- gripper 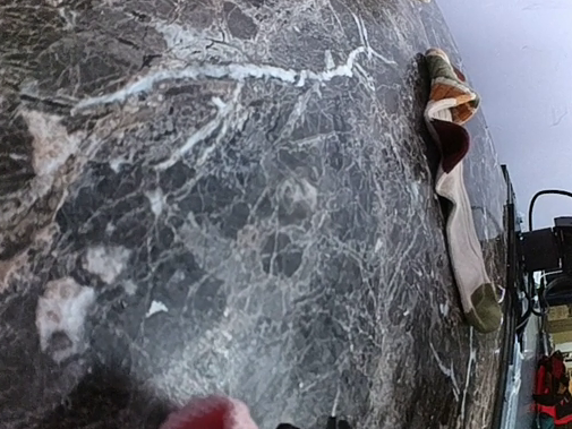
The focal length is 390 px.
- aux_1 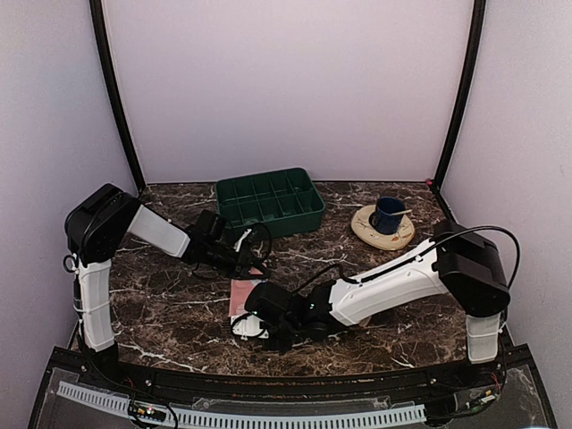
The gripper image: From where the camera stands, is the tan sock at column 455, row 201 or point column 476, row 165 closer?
The tan sock at column 455, row 201
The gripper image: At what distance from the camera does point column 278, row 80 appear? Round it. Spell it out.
Fourteen centimetres
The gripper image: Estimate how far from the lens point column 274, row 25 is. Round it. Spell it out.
Fifteen centimetres
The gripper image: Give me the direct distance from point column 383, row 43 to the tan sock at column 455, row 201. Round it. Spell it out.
Twelve centimetres
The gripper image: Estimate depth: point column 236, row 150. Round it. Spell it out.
Twelve centimetres
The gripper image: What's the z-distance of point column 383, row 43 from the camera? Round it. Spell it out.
Twenty-four centimetres
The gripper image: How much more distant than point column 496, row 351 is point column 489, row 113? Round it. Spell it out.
Twenty-eight centimetres
